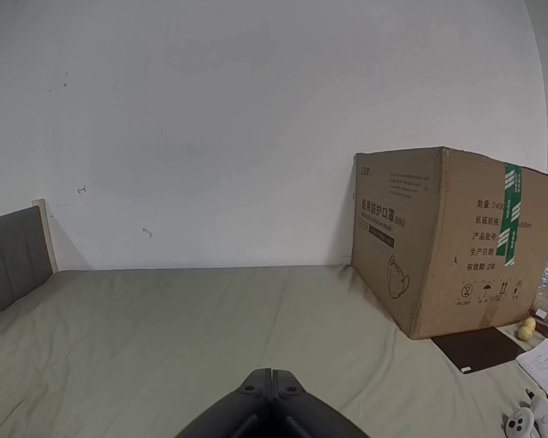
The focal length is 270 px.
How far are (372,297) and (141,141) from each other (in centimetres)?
111.4

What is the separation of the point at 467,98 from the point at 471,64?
0.706 feet

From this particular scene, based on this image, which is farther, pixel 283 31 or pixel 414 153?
pixel 283 31

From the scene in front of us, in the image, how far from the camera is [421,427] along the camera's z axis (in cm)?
33.1

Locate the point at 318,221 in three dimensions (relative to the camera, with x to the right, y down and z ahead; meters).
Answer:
(0.196, 0.008, 1.175)

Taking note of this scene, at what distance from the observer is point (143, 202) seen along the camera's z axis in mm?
1113

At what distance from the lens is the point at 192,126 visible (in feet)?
3.51

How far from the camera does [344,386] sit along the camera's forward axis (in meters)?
0.46

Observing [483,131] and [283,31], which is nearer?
[283,31]

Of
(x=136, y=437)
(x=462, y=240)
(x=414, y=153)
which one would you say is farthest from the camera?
(x=414, y=153)

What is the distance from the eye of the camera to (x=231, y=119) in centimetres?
107.5

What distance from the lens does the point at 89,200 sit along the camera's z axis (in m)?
1.09

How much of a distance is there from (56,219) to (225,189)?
89.9cm

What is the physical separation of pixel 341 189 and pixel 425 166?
561 mm

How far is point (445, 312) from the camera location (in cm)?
59.8

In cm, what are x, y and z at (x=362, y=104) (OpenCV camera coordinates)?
(37.9, -50.7, 108.6)

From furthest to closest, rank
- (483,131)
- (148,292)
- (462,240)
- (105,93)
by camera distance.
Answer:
(483,131) → (105,93) → (148,292) → (462,240)

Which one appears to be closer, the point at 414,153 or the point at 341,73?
the point at 414,153

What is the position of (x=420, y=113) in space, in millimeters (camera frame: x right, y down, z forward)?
(673, -512, 1099)

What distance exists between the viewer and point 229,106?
106.3 cm

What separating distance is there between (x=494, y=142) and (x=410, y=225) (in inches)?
41.18

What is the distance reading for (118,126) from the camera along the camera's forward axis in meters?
1.04

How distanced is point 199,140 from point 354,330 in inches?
36.33
